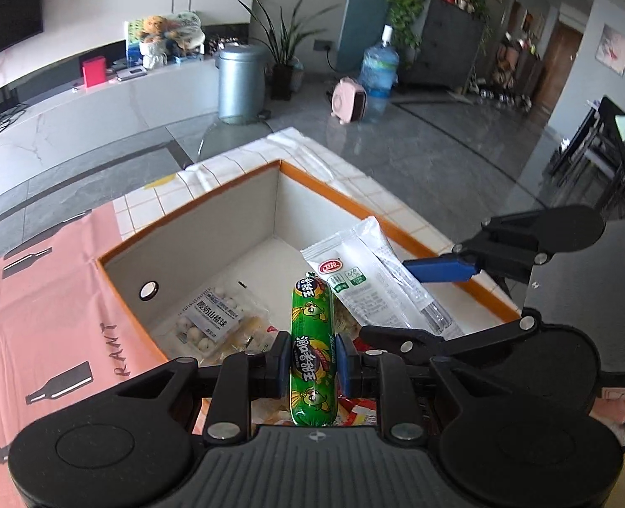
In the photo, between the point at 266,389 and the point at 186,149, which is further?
the point at 186,149

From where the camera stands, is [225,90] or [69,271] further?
[225,90]

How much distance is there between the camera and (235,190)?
0.973ft

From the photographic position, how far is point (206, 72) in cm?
135.9

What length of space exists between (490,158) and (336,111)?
1.063m

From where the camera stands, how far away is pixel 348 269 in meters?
0.210

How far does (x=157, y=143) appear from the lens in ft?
4.220

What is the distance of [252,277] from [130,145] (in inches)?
52.97

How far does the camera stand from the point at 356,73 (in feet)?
7.315

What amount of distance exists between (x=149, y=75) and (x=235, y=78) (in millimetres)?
433

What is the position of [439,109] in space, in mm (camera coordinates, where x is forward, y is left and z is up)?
(2252, -1054, 1219)

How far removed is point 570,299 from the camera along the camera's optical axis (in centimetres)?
9.9

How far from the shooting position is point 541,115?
371.9 cm

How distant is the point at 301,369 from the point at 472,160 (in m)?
1.924

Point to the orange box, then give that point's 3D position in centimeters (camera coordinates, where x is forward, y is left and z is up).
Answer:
(198, 204), at (26.7, 10.2, 4.5)

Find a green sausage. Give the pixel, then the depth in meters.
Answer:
[313, 342], 0.140 meters

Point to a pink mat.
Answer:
(44,321)

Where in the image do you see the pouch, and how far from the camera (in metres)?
[378,288], 0.202 metres

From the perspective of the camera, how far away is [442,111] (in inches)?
87.47

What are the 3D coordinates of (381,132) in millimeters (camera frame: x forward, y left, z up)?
(1653, -388, 696)
